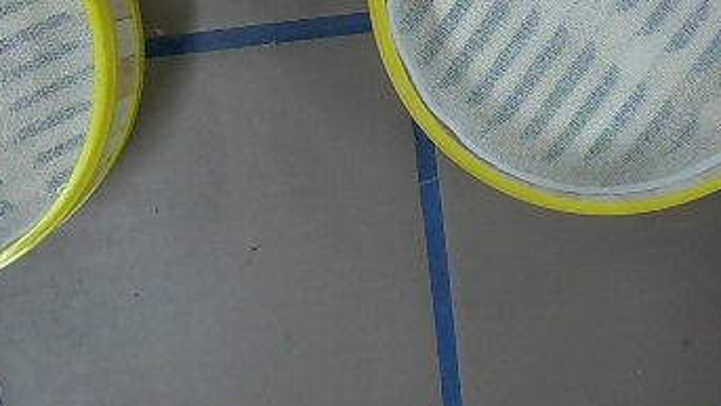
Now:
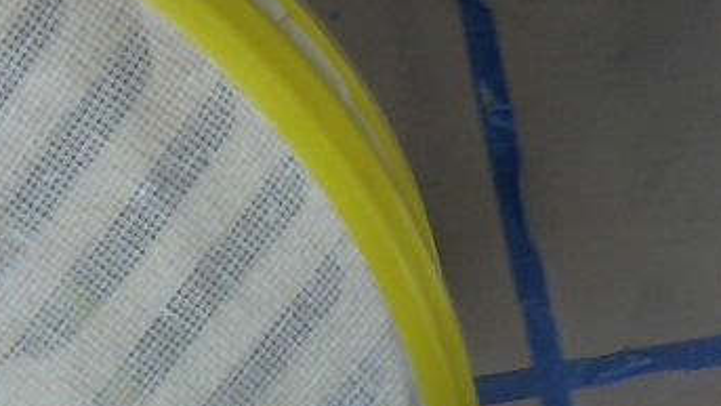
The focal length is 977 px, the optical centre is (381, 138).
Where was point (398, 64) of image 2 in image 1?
out of view
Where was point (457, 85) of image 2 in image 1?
out of view
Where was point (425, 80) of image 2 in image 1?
out of view
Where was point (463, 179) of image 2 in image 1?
out of view
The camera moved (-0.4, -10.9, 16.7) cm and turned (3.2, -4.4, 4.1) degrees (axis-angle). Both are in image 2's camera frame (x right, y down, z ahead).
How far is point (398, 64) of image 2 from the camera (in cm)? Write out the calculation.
Match in image 1: out of view, so can't triangulate
Depth ~ 29.5 cm
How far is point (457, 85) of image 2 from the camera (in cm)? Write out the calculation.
Match in image 1: out of view, so can't triangulate
Depth ~ 29.4 cm
